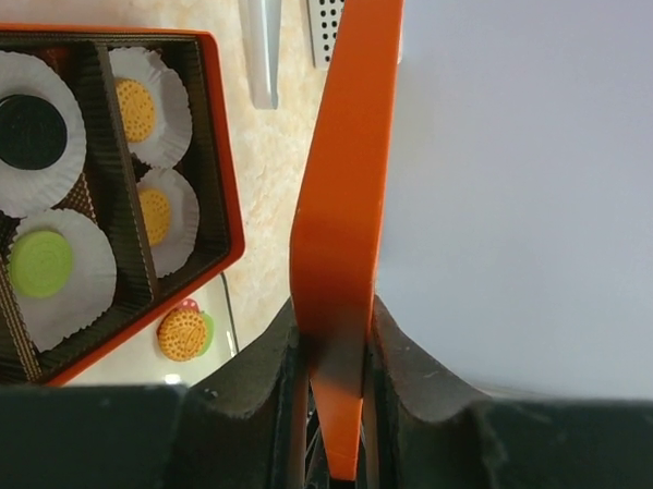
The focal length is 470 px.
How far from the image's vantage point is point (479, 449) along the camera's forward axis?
32 millimetres

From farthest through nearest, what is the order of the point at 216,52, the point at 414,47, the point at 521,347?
the point at 521,347
the point at 414,47
the point at 216,52

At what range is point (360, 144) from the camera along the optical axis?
88mm

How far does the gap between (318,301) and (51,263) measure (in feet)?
0.956

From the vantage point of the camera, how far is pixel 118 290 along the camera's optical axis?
0.364 m

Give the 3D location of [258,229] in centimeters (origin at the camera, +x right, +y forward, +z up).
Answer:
(-8.4, 58.7, 1.9)

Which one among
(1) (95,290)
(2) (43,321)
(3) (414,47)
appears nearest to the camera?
(2) (43,321)

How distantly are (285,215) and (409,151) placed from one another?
35.1cm

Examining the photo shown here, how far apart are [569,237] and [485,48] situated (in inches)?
14.40

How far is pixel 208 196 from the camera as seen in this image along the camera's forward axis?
43.8cm

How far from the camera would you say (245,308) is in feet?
1.885

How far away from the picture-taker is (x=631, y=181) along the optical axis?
0.759 metres

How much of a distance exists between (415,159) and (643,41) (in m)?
0.393

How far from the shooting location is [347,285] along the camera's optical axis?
86 millimetres

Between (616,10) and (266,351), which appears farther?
(616,10)

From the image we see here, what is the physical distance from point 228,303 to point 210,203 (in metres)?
0.125

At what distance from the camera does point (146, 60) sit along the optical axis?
1.217ft

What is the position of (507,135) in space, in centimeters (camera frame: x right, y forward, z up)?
(31.4, 80.6, 18.9)

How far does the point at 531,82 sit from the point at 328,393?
2.545 feet

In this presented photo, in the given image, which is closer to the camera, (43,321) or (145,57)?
(43,321)

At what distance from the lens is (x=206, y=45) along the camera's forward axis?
1.275ft

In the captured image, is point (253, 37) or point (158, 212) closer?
point (158, 212)

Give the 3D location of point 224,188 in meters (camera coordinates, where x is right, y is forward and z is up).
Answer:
(-0.094, 0.436, 0.051)
